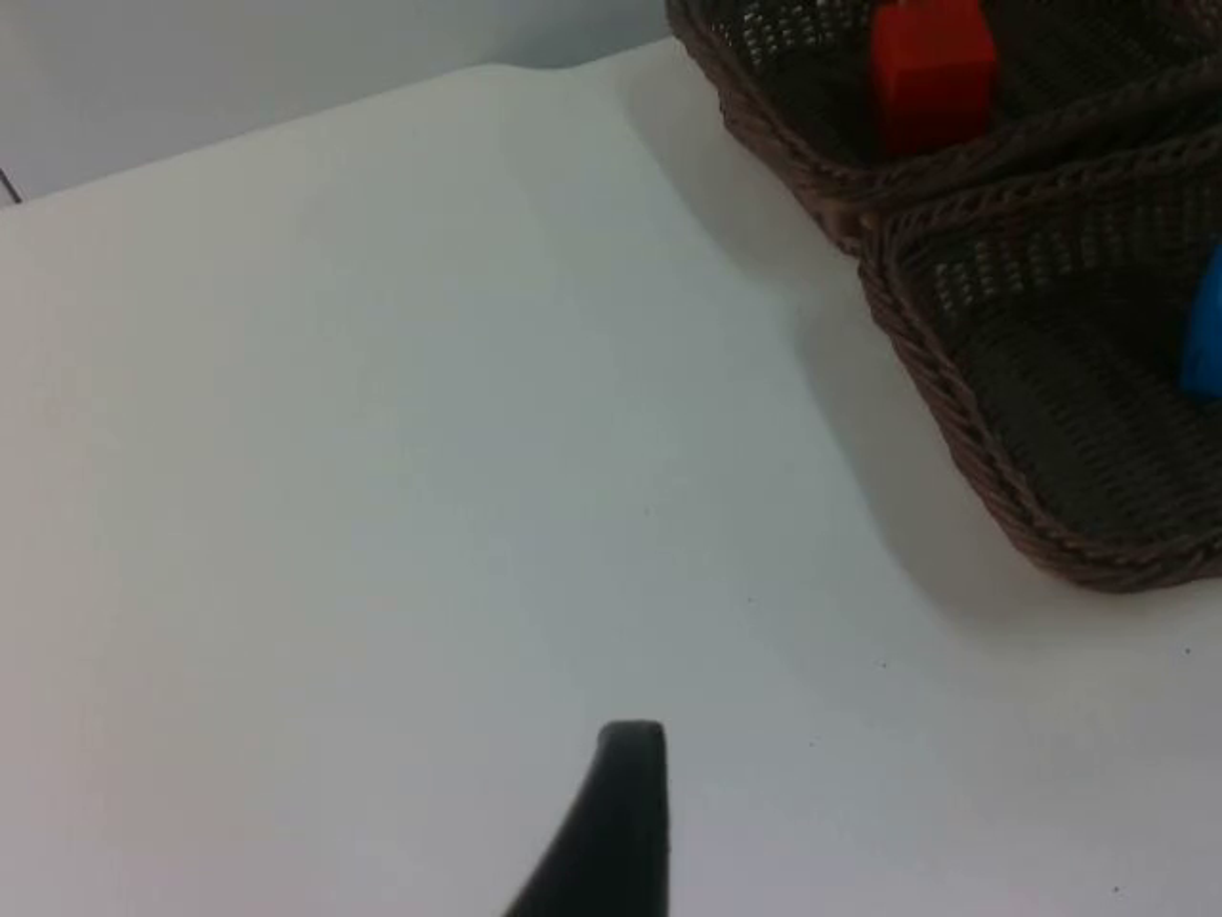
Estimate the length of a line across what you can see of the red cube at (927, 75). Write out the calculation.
Physical size ~ 5.6 cm
Edge pixels: (873, 79), (997, 71)
Size in pixels = sqrt((997 - 873)**2 + (79 - 71)**2) = 124 px
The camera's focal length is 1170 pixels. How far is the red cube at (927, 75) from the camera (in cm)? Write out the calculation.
Depth = focal length * physical size / size in pixels = 1170 * 5.6 / 124 = 52.8 cm
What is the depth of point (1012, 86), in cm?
60.7
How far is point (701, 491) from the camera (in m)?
0.501
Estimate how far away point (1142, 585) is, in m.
0.393
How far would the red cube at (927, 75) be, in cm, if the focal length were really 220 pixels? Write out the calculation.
Depth = focal length * physical size / size in pixels = 220 * 5.6 / 124 = 9.9 cm
